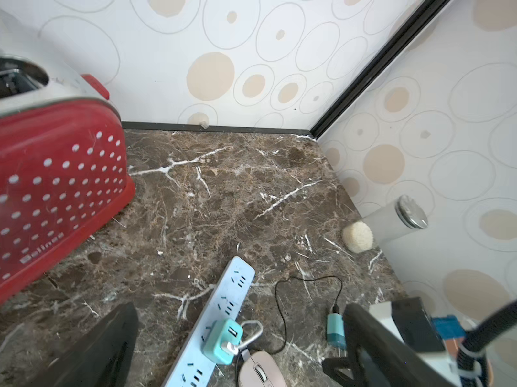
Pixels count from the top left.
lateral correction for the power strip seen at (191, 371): left
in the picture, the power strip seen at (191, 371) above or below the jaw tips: below
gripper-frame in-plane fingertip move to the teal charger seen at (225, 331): left 1.3 cm, down 16.3 cm
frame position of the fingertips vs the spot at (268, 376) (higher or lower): higher
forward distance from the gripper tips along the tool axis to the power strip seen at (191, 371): 8.0 cm
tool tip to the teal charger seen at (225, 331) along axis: 9.7 cm
